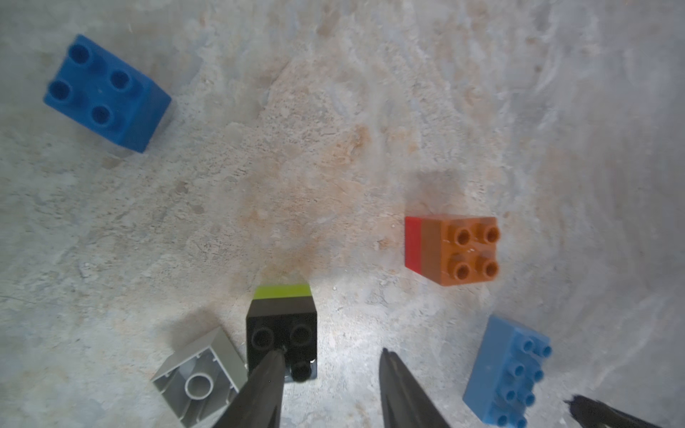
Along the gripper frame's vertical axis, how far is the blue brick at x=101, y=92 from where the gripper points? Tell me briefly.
Go 0.089 metres up.

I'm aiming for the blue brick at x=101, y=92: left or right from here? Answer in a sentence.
Relative to the end effector, the blue brick at x=101, y=92 falls on the left.

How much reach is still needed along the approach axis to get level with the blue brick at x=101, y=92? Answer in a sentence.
The blue brick at x=101, y=92 lies ahead of the gripper tips, along the gripper axis, by 0.050 metres.

